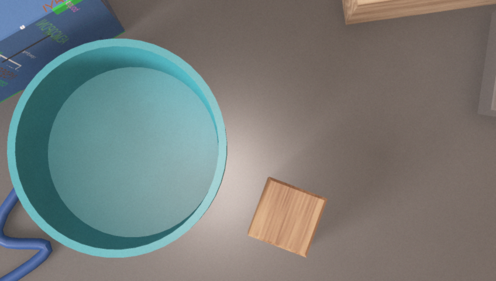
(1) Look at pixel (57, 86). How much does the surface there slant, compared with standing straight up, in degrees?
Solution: 3
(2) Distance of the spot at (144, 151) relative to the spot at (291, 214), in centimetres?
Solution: 9
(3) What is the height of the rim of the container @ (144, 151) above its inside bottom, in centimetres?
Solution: 4
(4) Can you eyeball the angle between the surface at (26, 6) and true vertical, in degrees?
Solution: 90
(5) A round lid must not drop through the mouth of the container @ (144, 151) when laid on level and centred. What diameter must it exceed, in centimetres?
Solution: 10
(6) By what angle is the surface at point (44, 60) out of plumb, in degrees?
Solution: 0
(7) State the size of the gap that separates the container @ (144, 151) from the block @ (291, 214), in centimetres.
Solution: 2
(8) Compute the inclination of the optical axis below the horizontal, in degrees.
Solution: 86
